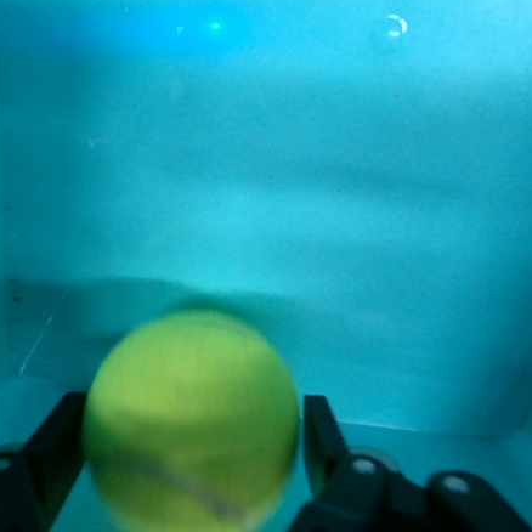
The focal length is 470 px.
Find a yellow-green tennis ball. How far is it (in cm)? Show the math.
Location: (191, 428)
Edge pixels: (84, 420), (298, 420)
Apparent size = 298 - 84 = 214 px
Physical size: about 6.4 cm
Depth = focal length * physical size / apparent size = 470 * 6.4 / 214 = 14.1 cm
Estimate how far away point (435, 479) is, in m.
0.10
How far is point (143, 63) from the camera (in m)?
0.14
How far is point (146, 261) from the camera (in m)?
0.17
